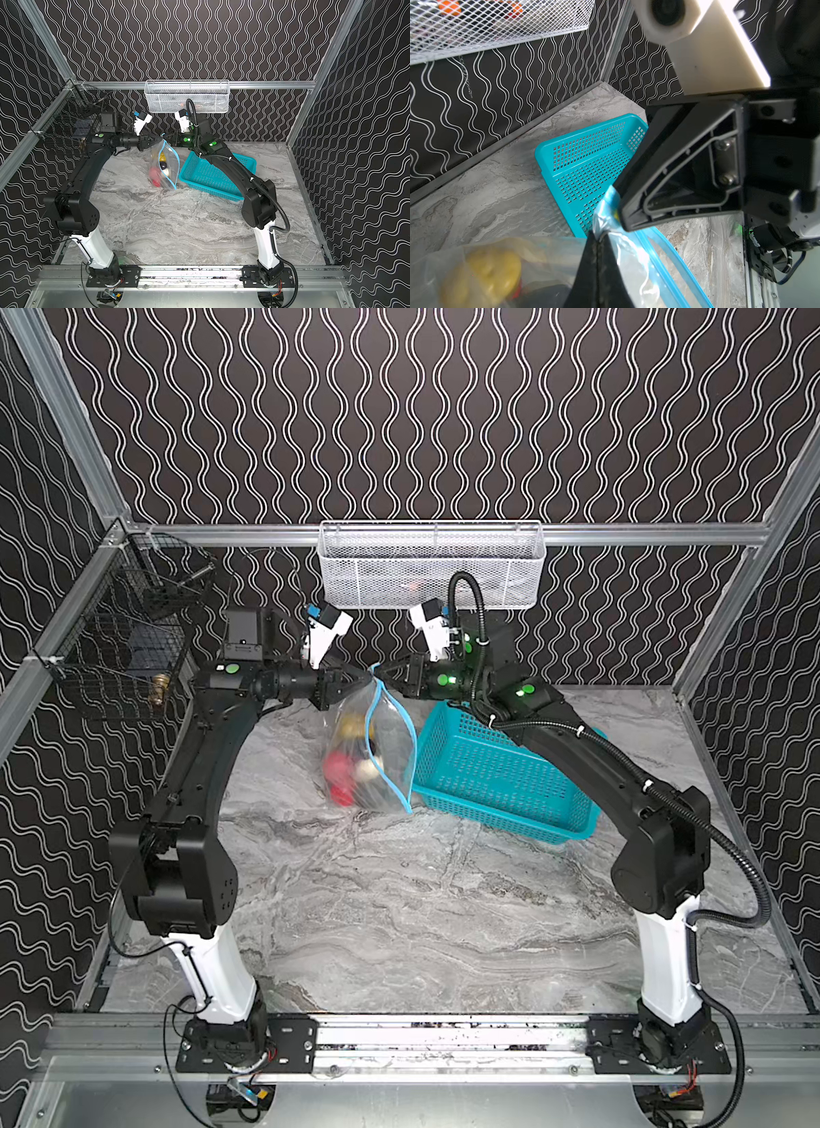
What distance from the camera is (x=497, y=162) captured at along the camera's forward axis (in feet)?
1.331

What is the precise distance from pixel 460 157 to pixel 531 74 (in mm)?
261

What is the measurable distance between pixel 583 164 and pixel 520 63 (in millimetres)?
293

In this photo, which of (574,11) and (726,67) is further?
(574,11)

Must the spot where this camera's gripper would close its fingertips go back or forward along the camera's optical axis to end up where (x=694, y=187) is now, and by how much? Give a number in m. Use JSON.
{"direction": "forward", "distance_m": 0.025}

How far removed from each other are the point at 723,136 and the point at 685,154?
0.022 meters

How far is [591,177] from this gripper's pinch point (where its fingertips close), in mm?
397

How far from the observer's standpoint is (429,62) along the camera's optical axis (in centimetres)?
24.3

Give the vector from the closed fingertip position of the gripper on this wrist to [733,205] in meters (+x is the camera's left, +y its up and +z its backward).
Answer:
(-0.080, 0.017, -0.016)

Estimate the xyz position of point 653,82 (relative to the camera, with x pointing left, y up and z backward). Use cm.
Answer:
(-16.7, 30.2, -77.1)

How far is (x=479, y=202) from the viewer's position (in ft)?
1.138

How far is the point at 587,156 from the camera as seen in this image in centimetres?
50.2

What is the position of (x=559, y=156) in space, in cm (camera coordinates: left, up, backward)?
(14.1, -0.4, -41.5)

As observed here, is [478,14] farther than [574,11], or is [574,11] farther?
[574,11]

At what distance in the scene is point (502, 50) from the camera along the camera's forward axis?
335 mm

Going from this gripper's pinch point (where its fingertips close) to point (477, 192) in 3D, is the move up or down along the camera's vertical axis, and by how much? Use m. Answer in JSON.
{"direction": "down", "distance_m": 0.033}

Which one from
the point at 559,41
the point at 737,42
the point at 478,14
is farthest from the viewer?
the point at 559,41

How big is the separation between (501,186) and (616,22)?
0.701m

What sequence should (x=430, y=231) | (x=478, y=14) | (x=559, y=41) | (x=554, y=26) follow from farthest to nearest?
1. (x=559, y=41)
2. (x=430, y=231)
3. (x=554, y=26)
4. (x=478, y=14)

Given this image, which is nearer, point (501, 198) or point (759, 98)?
point (759, 98)

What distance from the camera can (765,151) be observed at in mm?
99

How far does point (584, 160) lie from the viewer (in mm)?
503

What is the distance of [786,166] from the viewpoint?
0.312 feet

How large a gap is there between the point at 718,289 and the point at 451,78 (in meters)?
0.713

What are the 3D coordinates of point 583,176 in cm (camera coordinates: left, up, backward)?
(9.1, -5.7, -47.9)

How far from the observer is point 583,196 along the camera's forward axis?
0.446 metres

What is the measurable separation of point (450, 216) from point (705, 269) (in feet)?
1.927
